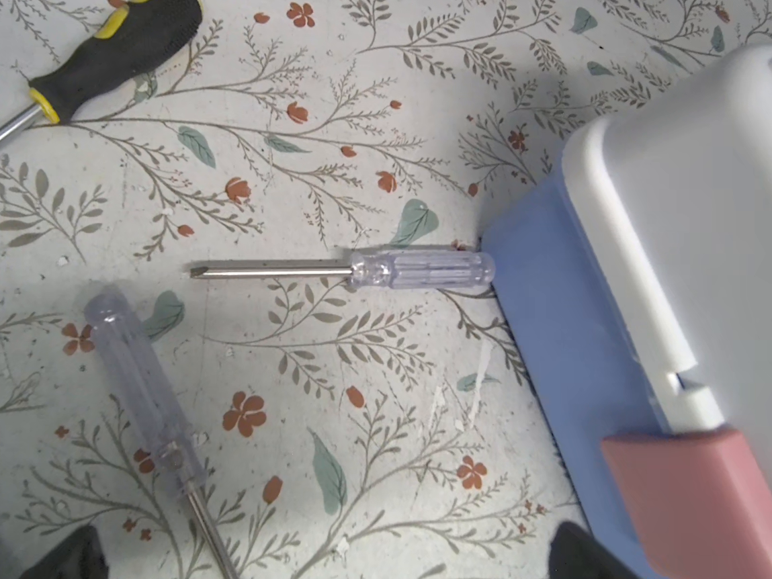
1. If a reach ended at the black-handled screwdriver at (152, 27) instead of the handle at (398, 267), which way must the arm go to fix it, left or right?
right
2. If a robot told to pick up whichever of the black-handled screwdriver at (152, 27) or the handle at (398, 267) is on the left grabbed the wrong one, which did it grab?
the handle
